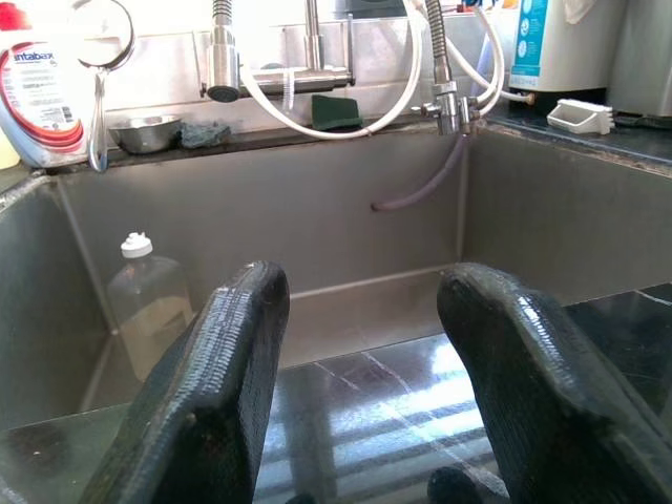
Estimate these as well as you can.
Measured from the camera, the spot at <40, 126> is 44.3 cm away.
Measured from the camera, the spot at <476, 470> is 9.1 cm away.
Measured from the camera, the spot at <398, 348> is 13.0 cm away.
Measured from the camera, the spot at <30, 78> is 42.9 cm away.
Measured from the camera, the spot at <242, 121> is 53.8 cm away.
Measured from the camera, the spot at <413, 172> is 57.2 cm away.
